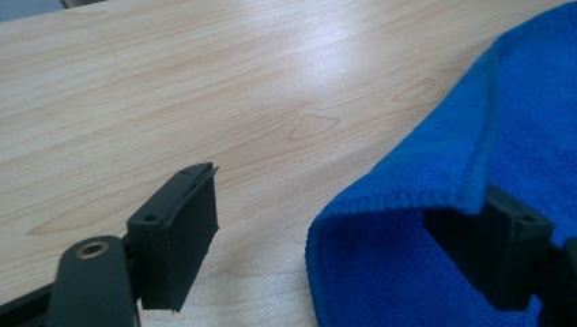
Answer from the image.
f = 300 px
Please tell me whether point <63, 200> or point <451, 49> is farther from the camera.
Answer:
point <451, 49>
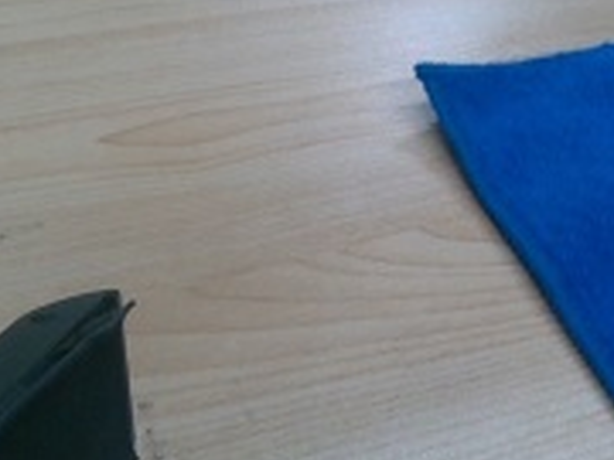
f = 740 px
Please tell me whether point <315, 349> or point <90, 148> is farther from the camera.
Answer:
point <90, 148>
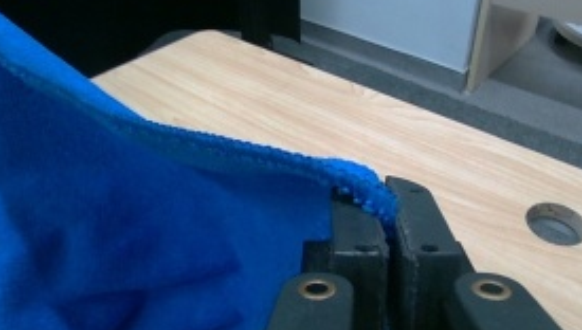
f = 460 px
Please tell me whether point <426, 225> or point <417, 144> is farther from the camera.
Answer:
point <417, 144>
